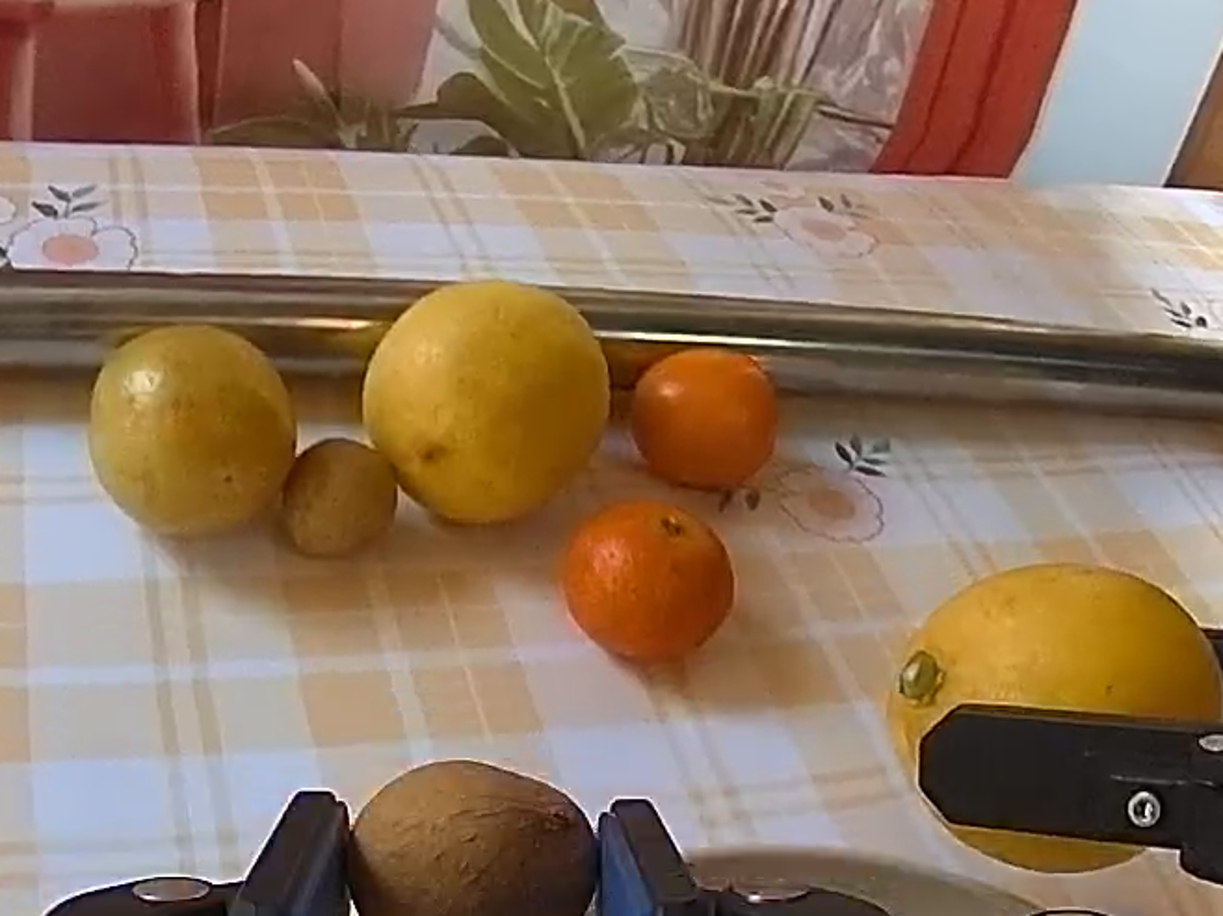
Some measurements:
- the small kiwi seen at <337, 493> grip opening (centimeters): 2.6
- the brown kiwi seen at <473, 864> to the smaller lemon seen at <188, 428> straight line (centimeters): 17.0
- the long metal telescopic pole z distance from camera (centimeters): 32.9
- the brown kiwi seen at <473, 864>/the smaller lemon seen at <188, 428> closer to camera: brown kiwi
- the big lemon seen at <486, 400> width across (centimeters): 5.5
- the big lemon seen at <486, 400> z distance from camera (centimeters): 30.3
